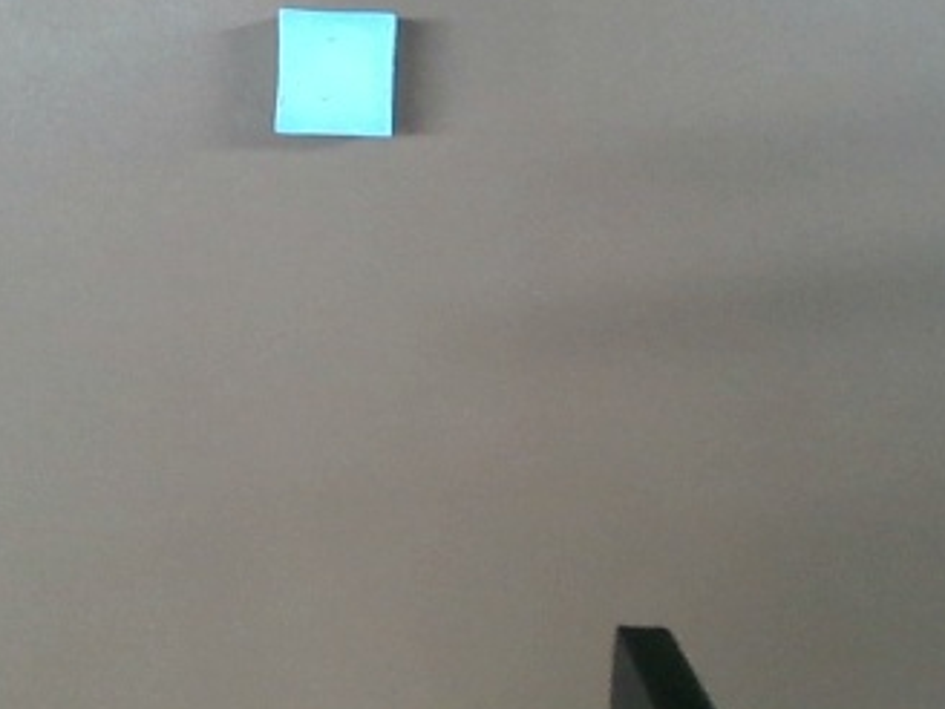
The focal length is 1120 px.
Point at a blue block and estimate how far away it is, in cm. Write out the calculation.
Position in the image: (335, 82)
Endpoints: (333, 133), (337, 12)
Size in pixels = √((337 - 333)² + (133 - 12)²) = 121 px
True size ≈ 5.9 cm
Distance from the camera = focal length · true size / size in pixels = 1120 · 5.9 / 121 = 54.6 cm
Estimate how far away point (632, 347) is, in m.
0.63
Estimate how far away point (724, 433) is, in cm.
64.1
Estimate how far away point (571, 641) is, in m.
0.67
